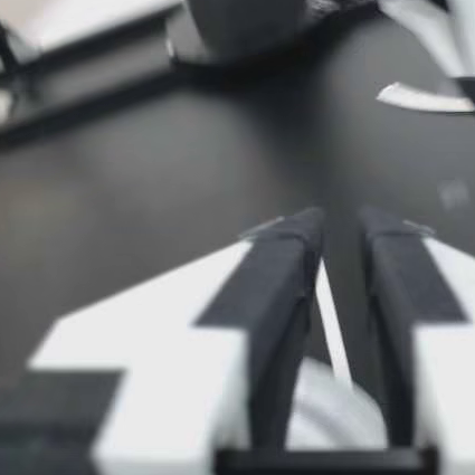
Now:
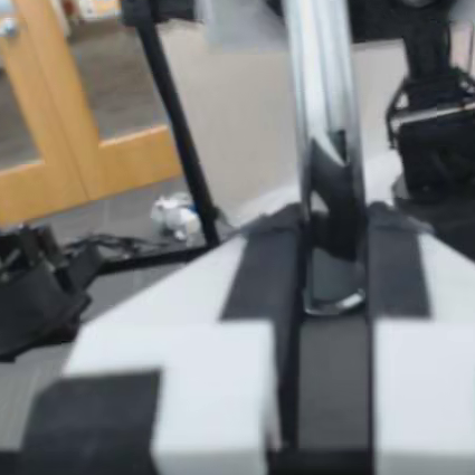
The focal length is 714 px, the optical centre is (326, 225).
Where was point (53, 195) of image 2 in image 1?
out of view
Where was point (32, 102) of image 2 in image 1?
out of view
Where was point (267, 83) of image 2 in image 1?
out of view
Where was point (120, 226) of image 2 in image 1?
out of view
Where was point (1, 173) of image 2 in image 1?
out of view
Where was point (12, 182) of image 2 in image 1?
out of view
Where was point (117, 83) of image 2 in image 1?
out of view
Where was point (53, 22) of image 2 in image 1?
out of view
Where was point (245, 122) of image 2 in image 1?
out of view
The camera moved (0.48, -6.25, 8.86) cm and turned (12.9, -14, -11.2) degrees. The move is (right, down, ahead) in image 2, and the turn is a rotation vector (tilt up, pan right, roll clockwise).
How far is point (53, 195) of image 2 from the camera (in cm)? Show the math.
Same point in image 1: out of view, so can't triangulate
Estimated depth: about 406.8 cm
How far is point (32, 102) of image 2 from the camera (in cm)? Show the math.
Same point in image 1: out of view, so can't triangulate
Estimated depth: about 384.0 cm
